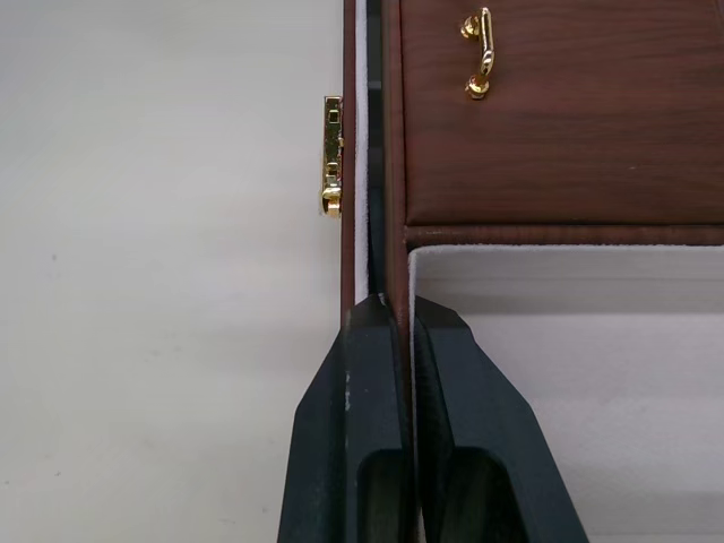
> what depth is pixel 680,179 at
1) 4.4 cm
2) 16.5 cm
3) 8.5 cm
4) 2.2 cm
3
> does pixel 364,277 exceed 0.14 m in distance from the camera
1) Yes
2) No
2
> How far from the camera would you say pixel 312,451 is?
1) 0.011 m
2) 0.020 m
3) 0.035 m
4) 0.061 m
4
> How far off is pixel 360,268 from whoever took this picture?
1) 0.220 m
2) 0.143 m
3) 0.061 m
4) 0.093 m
4
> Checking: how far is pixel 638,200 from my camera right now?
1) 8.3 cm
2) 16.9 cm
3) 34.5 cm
1
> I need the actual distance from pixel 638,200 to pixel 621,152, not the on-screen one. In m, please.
0.011 m
